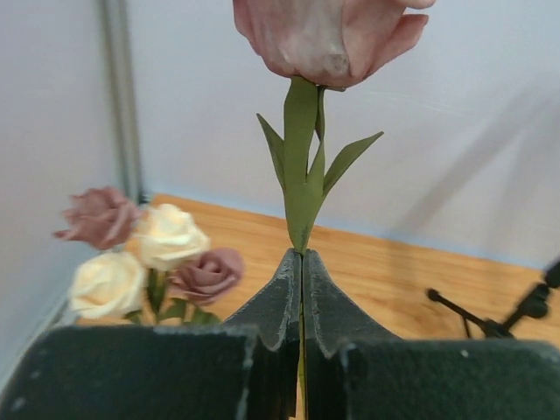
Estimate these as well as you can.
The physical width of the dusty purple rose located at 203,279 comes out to 31 millimeters.
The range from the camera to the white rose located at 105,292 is 229 millimeters.
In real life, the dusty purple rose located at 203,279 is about 45 millimeters long.
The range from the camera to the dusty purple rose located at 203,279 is 246 millimeters.
